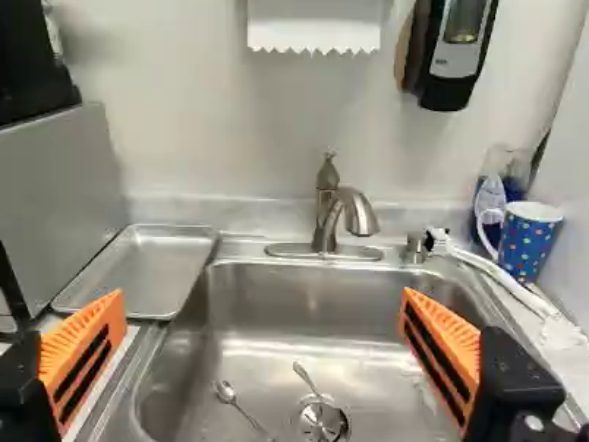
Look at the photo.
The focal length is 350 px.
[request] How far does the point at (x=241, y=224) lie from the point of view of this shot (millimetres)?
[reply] 854 millimetres.
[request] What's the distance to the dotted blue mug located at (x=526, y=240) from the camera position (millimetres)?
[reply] 671 millimetres.
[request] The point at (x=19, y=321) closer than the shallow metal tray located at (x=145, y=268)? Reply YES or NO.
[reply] YES.
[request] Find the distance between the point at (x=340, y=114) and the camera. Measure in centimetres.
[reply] 76.8 centimetres.
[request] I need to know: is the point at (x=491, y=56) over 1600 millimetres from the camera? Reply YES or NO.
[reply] NO.
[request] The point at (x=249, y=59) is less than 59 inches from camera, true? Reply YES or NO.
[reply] YES.
